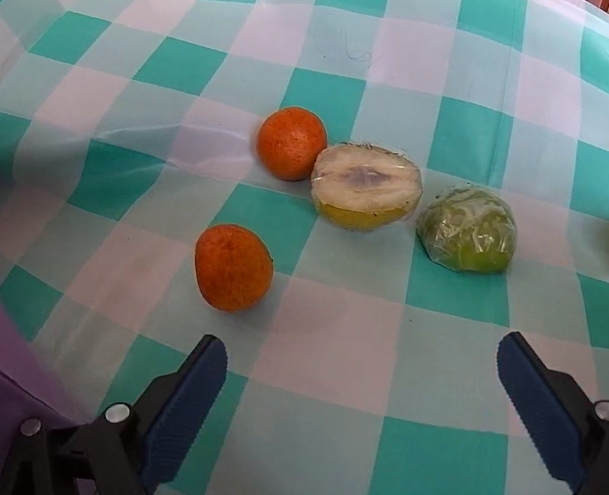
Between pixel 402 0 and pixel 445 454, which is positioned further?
pixel 402 0

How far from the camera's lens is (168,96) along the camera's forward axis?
0.22m

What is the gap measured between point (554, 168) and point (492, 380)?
0.17 meters

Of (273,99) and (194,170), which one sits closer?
(194,170)

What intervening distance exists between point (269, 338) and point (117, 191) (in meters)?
0.15

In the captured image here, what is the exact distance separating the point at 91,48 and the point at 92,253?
0.17m

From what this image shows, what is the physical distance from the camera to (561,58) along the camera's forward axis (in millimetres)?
198

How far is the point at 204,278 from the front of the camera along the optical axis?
0.462 ft

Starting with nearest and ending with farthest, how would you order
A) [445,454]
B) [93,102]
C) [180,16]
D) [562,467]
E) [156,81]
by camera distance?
[562,467] < [445,454] < [93,102] < [156,81] < [180,16]

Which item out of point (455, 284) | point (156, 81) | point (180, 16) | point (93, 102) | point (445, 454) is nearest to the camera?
point (445, 454)

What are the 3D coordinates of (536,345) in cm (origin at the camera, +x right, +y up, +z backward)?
(11.6, -5.2, -14.8)

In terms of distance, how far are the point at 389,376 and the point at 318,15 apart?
260 mm

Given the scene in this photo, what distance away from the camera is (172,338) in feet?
0.49

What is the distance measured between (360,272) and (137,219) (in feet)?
0.45

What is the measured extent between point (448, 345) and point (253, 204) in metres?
0.14

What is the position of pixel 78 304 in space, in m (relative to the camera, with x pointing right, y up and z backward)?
(-0.121, -0.029, -0.159)

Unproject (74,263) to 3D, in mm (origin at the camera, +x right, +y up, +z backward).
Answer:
(-136, -10, -176)

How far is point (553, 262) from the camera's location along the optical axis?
0.19 m

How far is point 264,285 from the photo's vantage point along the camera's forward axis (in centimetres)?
15.0

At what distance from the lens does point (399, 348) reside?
0.15 meters

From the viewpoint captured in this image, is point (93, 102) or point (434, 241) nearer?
point (434, 241)

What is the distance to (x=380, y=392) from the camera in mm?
137

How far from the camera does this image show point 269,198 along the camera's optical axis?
8.48 inches
